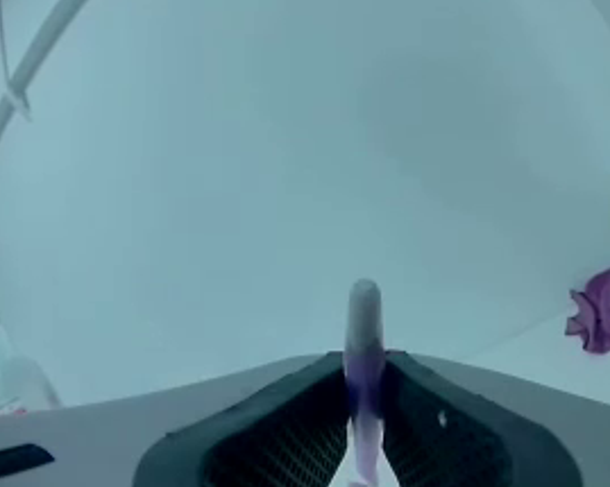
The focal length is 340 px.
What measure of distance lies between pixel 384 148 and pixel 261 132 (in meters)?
0.256

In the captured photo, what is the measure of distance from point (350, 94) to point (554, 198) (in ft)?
1.352

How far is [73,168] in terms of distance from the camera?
37.74 inches

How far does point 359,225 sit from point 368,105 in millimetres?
225

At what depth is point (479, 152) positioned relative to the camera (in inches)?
20.33

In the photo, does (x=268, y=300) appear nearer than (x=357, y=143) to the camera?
No

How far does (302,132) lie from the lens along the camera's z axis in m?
0.639

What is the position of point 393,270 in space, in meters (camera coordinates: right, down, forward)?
(0.163, 0.053, 0.624)

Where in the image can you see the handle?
(361, 349)

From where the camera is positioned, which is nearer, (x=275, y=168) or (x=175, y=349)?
(x=275, y=168)

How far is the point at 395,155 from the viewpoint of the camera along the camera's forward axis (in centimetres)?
57.7

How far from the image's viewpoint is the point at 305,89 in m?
0.618

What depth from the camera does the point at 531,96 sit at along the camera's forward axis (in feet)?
1.496

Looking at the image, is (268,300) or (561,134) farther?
(268,300)

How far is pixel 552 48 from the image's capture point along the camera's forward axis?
1.371 feet

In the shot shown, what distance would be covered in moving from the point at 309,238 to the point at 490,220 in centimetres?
34.3

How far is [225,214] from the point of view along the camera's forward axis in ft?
2.453

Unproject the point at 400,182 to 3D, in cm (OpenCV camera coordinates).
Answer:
(16.9, -10.8, 58.4)
